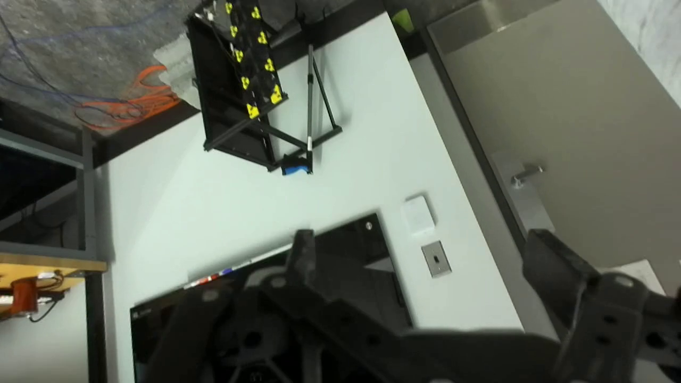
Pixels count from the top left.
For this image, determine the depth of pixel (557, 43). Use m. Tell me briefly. 1.88 meters, roughly.
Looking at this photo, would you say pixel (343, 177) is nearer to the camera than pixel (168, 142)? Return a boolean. True
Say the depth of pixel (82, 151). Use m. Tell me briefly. That's 2.22 meters.
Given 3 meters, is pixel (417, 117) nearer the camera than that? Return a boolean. True
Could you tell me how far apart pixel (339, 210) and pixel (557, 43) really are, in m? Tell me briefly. roughly 1.34 meters
